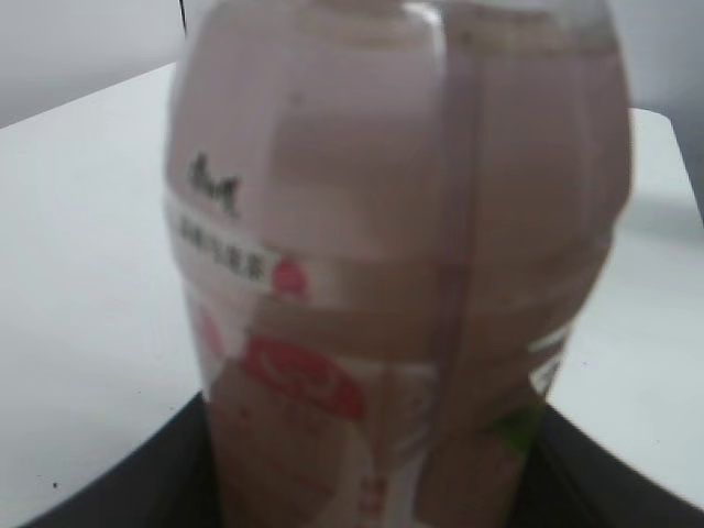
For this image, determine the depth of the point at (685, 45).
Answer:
approximately 15 in
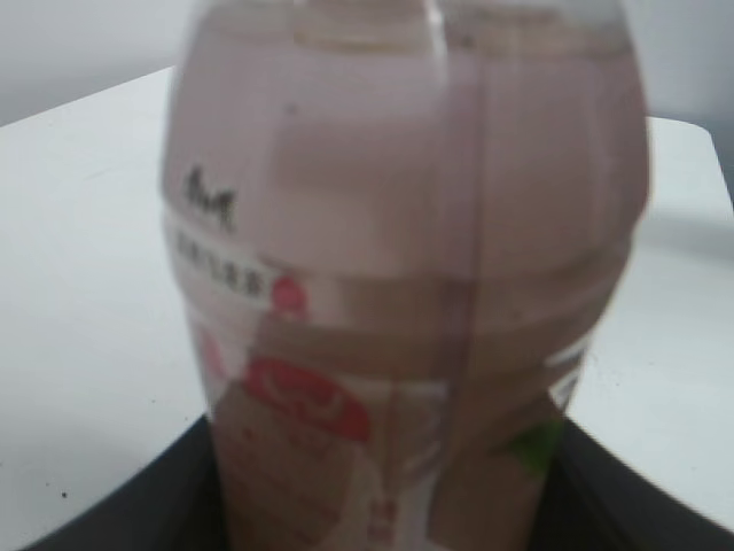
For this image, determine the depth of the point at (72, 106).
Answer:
approximately 16 in
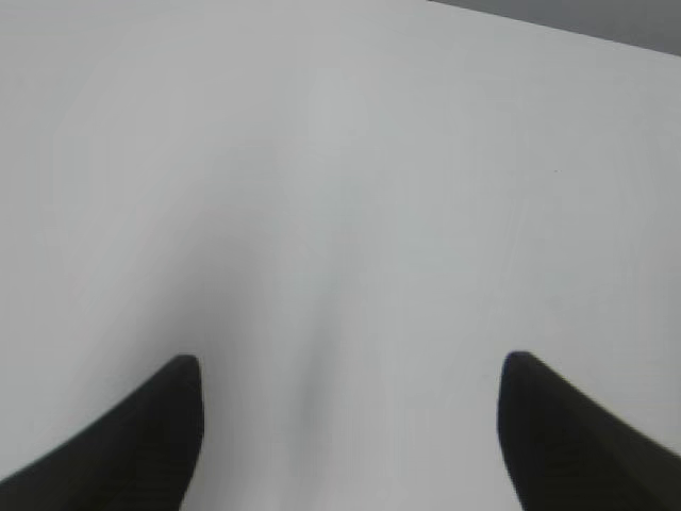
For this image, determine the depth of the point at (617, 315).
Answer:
approximately 12 in
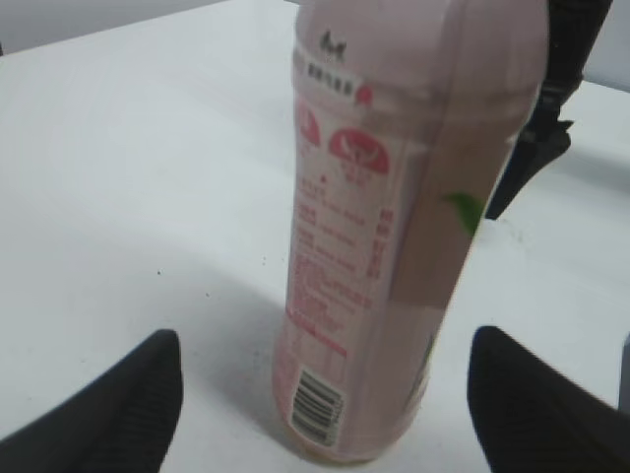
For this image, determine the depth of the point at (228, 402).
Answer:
approximately 8 in
